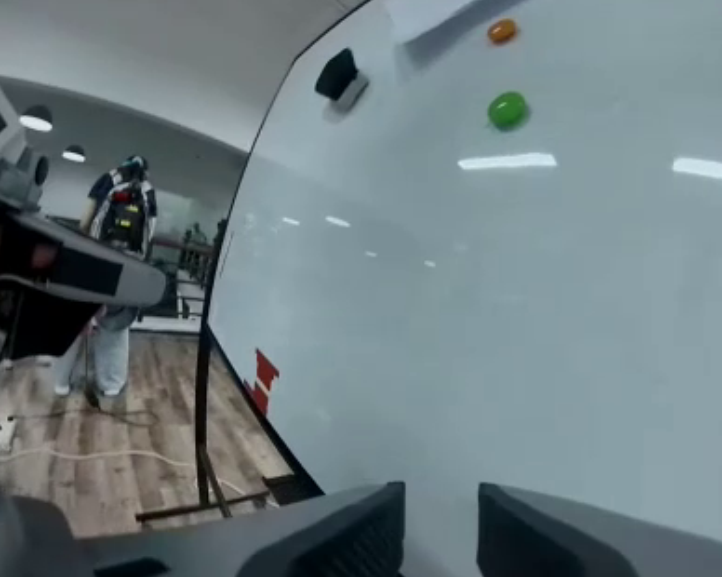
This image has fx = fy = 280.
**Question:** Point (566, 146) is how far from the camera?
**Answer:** Around 14.7cm.

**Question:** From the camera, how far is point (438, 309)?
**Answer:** Around 19.7cm.

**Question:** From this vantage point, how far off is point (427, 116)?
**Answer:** Around 26.1cm.

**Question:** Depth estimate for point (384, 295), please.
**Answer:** Around 24.7cm.

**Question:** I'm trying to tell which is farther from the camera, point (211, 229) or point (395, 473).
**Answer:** Point (211, 229).

